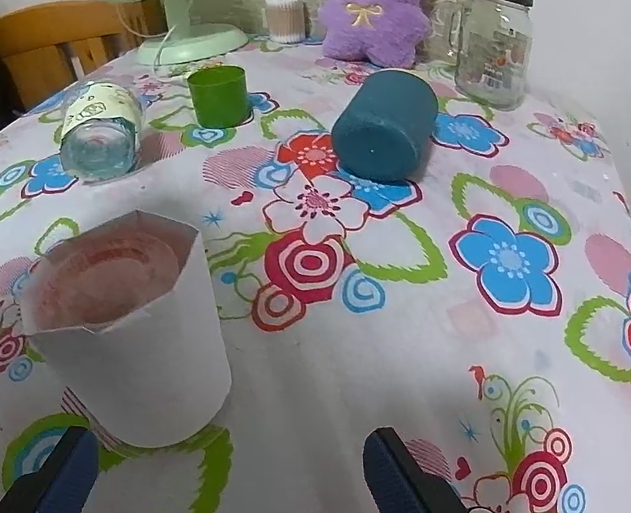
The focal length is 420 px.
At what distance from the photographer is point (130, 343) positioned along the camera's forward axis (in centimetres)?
10.7

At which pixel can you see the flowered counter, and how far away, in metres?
[536, 438], 0.162 metres

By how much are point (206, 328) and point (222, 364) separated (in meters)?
0.026

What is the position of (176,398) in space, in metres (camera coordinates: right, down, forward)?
(-0.047, 0.049, 0.131)

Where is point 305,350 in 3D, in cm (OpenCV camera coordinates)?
(-0.4, 4.4, 19.3)

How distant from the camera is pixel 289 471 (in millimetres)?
151

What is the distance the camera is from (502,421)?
169mm

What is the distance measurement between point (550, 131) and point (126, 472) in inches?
19.30

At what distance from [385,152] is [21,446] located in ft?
0.909

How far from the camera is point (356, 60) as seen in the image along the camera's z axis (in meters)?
0.502

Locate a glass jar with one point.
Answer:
(102, 132)

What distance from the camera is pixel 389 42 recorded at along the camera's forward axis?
460 millimetres

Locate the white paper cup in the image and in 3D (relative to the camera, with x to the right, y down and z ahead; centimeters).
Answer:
[139,337], at (-4.9, 2.2, 10.8)

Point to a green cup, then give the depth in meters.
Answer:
[218,96], 0.338 meters

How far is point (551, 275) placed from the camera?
238 millimetres

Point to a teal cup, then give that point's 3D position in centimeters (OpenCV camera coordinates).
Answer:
(388, 135), at (5.0, -8.0, 26.5)

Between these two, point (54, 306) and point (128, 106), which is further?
point (128, 106)

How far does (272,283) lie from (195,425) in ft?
0.308

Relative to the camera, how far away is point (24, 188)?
30.7 centimetres

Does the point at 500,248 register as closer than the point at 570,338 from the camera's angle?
No

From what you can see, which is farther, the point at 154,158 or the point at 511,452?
the point at 154,158

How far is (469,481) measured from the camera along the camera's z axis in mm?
149
